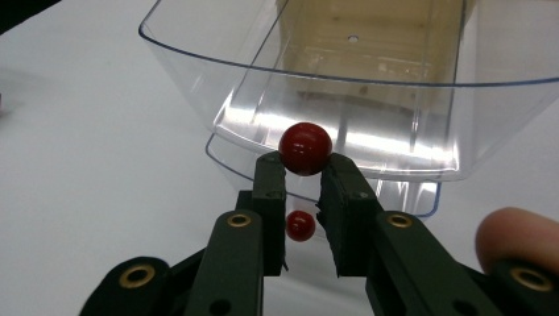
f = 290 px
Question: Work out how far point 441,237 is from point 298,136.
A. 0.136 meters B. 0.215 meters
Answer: A

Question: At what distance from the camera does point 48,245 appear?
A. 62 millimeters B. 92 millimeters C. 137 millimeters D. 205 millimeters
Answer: D

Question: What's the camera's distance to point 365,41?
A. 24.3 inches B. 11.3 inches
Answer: B

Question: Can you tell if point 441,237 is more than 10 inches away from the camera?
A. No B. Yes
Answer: A

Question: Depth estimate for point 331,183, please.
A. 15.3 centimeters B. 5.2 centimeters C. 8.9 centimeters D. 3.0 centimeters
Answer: C

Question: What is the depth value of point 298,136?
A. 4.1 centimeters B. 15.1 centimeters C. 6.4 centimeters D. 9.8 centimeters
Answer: D

